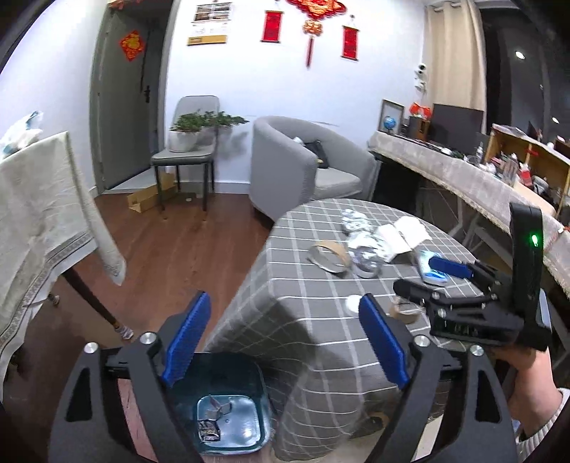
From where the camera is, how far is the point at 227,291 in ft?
2.997

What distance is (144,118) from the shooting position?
76.12 inches

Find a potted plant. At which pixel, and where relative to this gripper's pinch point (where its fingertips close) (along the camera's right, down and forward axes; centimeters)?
(189,142), offset (-60.4, -63.3, 109.7)

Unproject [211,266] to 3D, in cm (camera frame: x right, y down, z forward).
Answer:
(-35.1, 15.1, 103.0)

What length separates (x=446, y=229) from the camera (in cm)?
130.3

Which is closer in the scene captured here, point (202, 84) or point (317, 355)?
point (317, 355)

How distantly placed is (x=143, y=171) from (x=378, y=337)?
110.88 inches

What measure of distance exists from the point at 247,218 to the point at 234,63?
1.197m

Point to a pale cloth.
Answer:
(39, 214)

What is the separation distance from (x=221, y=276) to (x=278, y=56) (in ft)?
5.171

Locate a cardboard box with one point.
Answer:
[150,196]

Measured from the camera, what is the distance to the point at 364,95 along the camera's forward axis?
4.732ft

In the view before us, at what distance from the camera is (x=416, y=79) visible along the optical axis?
133.0 cm

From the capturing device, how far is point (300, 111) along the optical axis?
4.914ft

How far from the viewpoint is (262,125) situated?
1137mm

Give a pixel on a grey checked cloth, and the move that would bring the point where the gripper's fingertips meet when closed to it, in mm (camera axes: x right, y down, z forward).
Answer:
[303, 303], offset (24, 44, 117)

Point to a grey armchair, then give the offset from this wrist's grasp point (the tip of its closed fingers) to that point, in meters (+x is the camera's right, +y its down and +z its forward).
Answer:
(303, 167), offset (0.091, -0.342, 0.824)

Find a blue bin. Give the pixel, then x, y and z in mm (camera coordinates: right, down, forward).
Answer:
(232, 417), at (-149, 527, 461)

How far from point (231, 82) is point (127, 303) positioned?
5.196 ft

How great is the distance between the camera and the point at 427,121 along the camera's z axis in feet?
4.574

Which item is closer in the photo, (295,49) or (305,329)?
(305,329)

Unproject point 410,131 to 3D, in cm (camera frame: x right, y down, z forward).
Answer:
(110.3, -90.4, 149.9)

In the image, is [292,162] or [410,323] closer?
[410,323]
